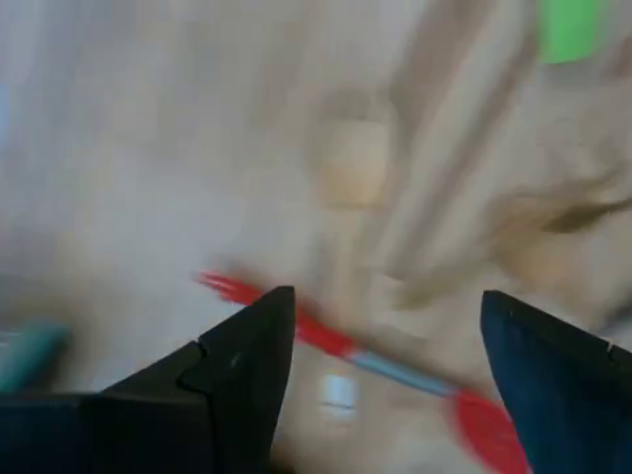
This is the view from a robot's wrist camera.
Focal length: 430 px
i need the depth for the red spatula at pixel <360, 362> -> 357 mm
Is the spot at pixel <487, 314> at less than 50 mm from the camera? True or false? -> False
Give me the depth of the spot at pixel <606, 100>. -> 304 mm
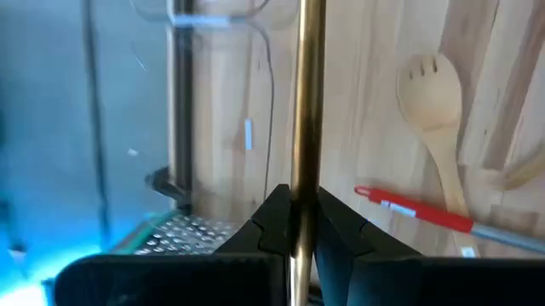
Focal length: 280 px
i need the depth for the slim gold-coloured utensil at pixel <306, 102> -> 88 mm
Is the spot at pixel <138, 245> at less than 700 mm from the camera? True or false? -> True
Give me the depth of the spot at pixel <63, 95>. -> 1756 mm
